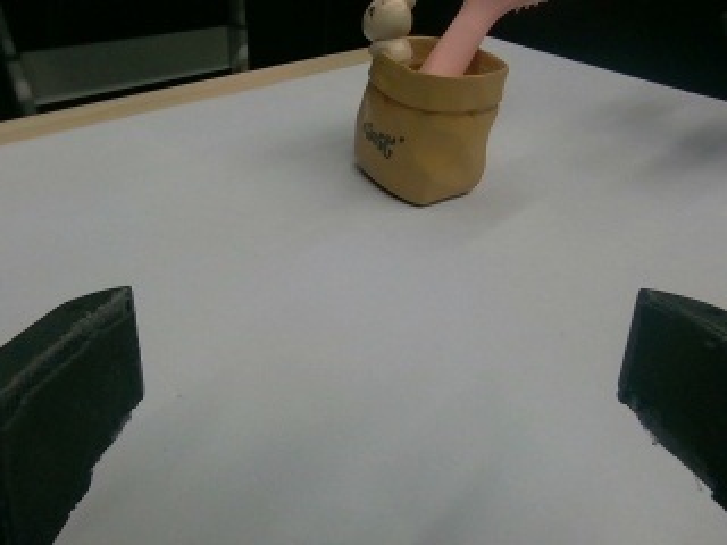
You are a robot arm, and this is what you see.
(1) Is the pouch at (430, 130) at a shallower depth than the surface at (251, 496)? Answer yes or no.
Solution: No
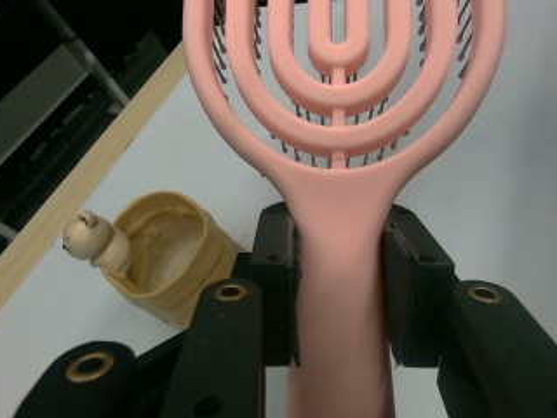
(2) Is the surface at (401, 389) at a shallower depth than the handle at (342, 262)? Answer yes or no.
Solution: No
